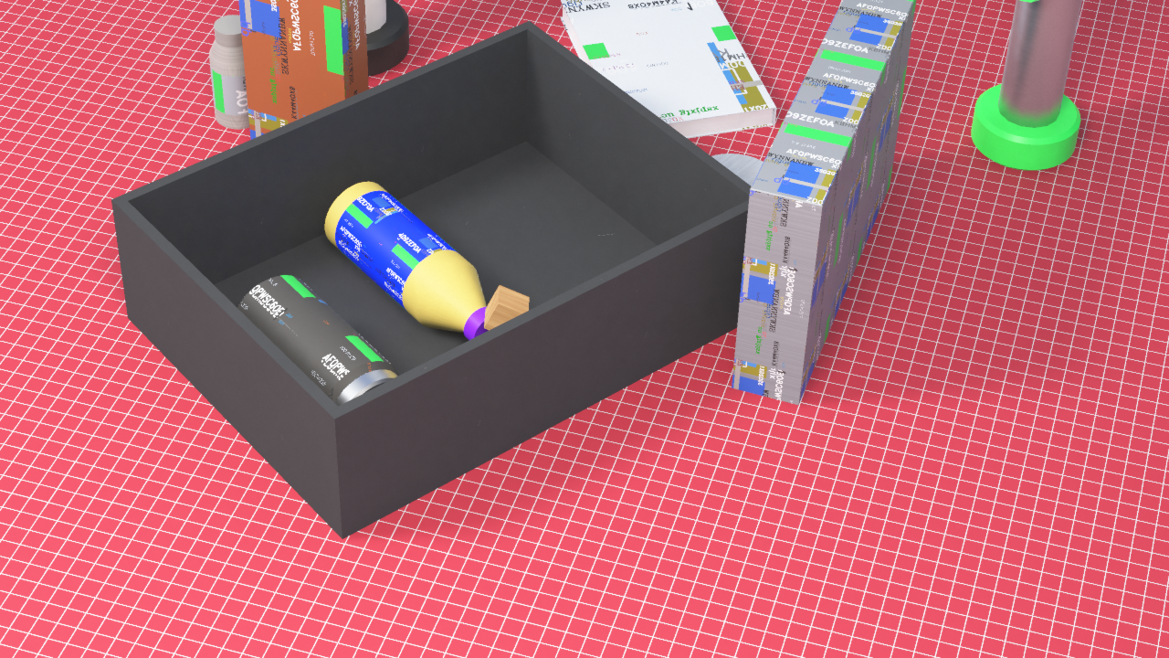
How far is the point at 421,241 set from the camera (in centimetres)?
182.6

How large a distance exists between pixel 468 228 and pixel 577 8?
12.37 inches

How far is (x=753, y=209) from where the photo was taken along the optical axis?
5.522ft

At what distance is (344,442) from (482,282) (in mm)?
304

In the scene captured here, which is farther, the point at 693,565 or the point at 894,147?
the point at 894,147

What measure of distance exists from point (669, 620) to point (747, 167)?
1.569 feet

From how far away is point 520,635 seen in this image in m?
1.612

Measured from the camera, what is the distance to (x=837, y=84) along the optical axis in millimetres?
1770

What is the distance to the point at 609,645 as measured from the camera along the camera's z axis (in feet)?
5.272

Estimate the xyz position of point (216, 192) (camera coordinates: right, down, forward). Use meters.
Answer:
(-0.287, -0.107, 1.821)

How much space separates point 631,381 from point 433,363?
0.217m

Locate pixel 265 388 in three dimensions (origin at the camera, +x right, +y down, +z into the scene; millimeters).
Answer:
(-229, 43, 1674)

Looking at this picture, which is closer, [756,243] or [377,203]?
[756,243]

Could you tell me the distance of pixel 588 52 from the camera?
2.099 metres

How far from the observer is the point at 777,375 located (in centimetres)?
177.8

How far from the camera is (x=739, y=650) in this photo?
160.7 centimetres

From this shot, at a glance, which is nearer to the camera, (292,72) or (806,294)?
(806,294)
